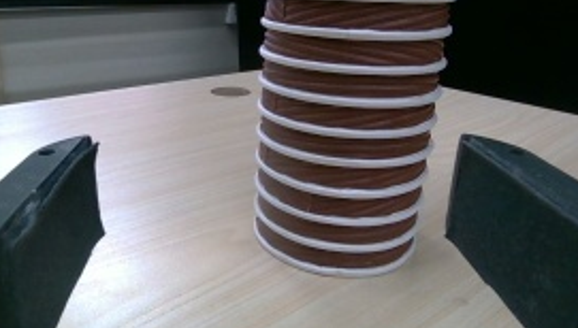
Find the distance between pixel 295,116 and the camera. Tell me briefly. Approximately 20.8 cm.
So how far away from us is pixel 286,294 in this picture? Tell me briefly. Roughly 21.3 cm from the viewpoint.
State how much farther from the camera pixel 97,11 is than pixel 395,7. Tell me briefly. Roughly 114.6 cm farther from the camera.
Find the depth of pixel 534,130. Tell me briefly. Looks like 47.4 cm.
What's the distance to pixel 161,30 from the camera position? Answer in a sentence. The depth is 149.8 cm.
